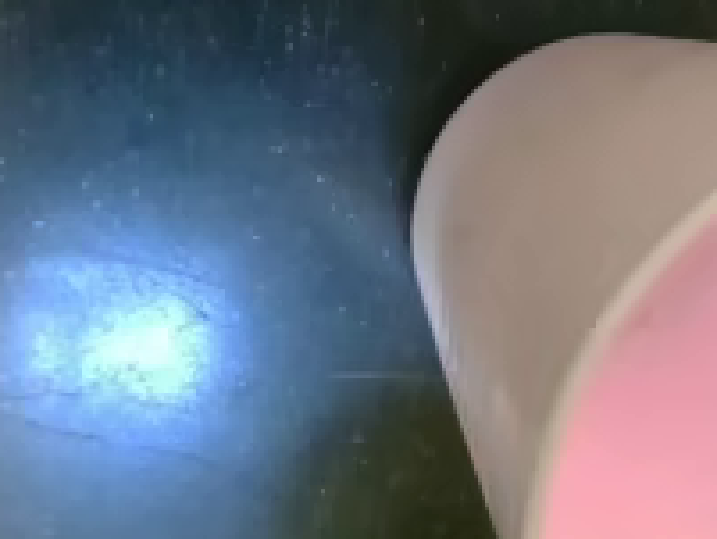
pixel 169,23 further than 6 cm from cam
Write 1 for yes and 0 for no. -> 1
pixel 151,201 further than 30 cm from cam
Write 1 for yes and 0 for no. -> 0
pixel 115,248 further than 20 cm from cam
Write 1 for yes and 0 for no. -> 0
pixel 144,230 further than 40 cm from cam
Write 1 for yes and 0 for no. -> 0
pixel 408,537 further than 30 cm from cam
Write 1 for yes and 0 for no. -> 0
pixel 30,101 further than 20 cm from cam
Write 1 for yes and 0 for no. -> 0
